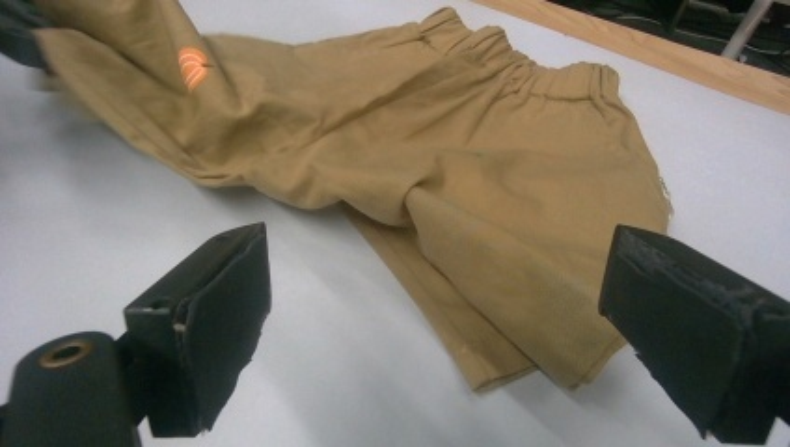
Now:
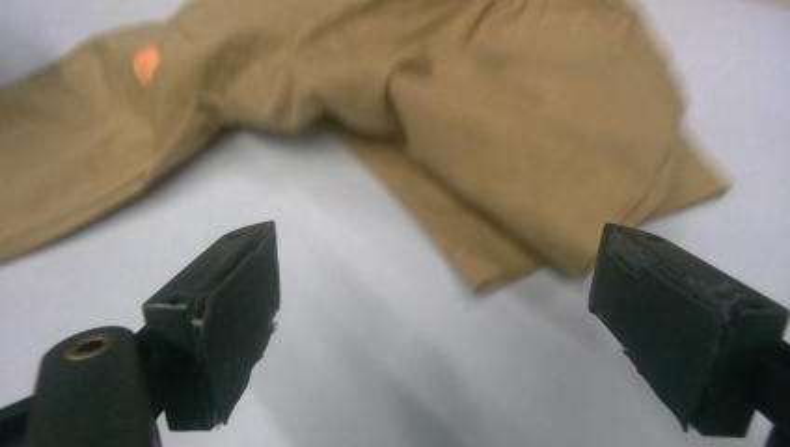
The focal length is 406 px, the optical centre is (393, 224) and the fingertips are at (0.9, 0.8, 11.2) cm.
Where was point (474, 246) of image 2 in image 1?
[476, 346]
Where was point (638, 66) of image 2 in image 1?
[630, 172]
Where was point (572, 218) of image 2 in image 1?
[568, 337]
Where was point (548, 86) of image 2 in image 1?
[548, 201]
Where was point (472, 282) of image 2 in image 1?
[473, 380]
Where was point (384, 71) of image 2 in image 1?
[403, 190]
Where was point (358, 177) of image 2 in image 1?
[370, 263]
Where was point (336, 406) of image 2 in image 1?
out of view
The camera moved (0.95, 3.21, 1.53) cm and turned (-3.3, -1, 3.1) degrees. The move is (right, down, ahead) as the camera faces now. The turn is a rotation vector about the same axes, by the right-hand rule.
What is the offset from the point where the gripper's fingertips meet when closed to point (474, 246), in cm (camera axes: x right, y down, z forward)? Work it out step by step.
In image 1: (476, 346)
Lens distortion: small
With the camera's turn undone = (476, 346) rotated by (3.3, 1, -3.1) degrees = (488, 317)
Shift in y = 317 - 246 = 71 px
Pixels from centre = 317 - 224 = 93 px
Depth = (focal length * move down - pixels from centre * move ahead) / shift = (406 * 3.21 - 93 * 1.53) / 71 = (1303.26 - 142.29) / 71 = 1160.97 / 71 = 16.4 cm
Right of the camera = (x - centre x) * depth / focal length = (474 - 393) * 16.4 / 406 = 3.3 cm
Down from the camera = (y - centre y) * depth / focal length = (246 - 224) * 16.4 / 406 = 0.9 cm
Offset = (right, down, depth) - fingertips = (3.3, 0.9, 16.4) - (0.9, 0.8, 11.2) = (2.4, 0.1, 5.2) cm
Between the fingers? no
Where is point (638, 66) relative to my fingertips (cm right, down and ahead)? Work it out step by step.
In image 1: (630, 172)
Lens distortion: small
With the camera's turn undone = (630, 172) rotated by (3.3, 1, -3.1) degrees = (638, 134)
Shift in y = 134 - 66 = 68 px
Pixels from centre = 134 - 224 = -90 px
Depth = (focal length * move down - pixels from centre * move ahead) / shift = (406 * 3.21 - (-90) * 1.53) / 68 = (1303.26 - (-137.7)) / 68 = 1440.96 / 68 = 21.2 cm
Right of the camera ≈ 12.9 cm
Down from the camera ≈ -8.4 cm
Offset = (right, down, depth) - fingertips = (12.9, -8.4, 21.2) - (0.9, 0.8, 11.2) = (12.0, -9.2, 10.0) cm
Between the fingers? no
